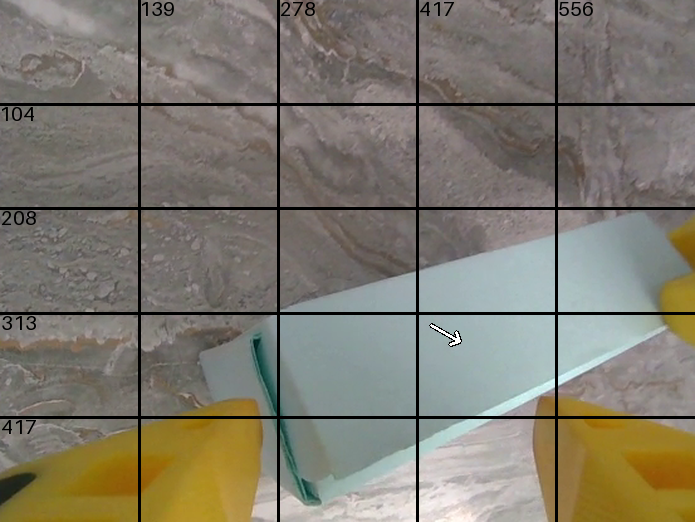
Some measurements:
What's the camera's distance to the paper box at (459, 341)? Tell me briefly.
12.6 cm from the camera.
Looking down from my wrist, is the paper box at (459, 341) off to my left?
no
